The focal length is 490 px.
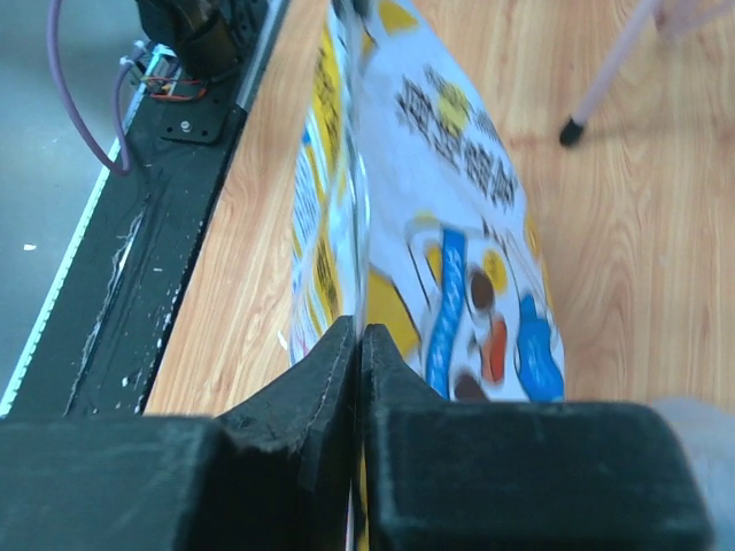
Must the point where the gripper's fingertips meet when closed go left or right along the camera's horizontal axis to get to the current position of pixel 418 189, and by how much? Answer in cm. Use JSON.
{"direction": "right", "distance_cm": 2.3}

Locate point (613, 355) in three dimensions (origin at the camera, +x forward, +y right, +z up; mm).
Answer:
(388, 198, -64)

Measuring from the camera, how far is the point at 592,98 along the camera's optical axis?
0.413 metres

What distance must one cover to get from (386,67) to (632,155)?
33.6 centimetres

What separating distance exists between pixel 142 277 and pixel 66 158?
0.177 m

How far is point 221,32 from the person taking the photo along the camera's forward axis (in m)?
0.487

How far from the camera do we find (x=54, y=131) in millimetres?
544

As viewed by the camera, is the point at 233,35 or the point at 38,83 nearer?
the point at 233,35

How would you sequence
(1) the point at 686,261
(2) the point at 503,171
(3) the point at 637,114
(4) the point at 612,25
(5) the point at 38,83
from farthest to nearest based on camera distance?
(5) the point at 38,83
(4) the point at 612,25
(3) the point at 637,114
(1) the point at 686,261
(2) the point at 503,171

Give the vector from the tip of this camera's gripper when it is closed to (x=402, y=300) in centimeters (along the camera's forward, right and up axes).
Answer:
(3.4, 1.5, 0.8)

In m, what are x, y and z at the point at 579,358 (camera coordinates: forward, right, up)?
(0.390, 0.171, -0.067)

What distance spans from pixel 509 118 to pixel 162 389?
1.332 feet

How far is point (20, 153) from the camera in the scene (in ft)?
1.772

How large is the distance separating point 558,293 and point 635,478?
407 mm

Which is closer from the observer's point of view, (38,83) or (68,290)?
(68,290)

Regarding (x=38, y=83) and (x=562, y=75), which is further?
(x=38, y=83)

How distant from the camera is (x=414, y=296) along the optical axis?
18.8 centimetres

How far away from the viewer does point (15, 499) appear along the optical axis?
0.104ft

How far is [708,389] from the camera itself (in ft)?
1.212

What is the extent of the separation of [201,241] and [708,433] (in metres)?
0.425

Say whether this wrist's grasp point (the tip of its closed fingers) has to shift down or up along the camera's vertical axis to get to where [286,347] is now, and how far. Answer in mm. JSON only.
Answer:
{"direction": "down", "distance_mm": 45}

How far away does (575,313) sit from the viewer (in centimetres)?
40.3

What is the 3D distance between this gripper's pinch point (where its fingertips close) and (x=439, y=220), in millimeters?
77

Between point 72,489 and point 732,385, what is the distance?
455mm

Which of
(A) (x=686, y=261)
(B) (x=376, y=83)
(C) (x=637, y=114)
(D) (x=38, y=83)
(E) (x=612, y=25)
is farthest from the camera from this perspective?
(D) (x=38, y=83)

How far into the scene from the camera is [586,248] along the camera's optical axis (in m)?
0.420

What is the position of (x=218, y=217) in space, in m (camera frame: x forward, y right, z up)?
(0.481, -0.144, 0.056)
